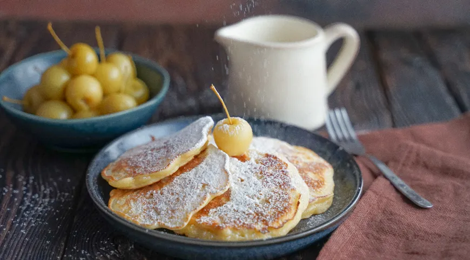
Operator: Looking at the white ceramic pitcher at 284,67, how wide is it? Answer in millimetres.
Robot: 111 millimetres
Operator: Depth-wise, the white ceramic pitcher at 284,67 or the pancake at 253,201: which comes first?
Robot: the pancake
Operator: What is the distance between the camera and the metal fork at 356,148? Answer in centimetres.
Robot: 64.0 centimetres
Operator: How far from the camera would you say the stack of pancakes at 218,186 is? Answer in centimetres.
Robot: 51.4 centimetres
